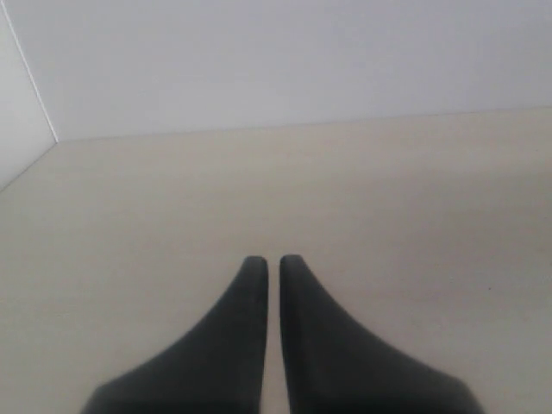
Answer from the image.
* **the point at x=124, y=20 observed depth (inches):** 24.3
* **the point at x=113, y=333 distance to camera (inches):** 13.8
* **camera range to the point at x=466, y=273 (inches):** 14.6
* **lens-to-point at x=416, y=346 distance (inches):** 12.4
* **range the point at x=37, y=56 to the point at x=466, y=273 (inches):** 26.0
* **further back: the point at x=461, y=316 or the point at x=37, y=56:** point at x=37, y=56
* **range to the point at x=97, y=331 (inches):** 13.9
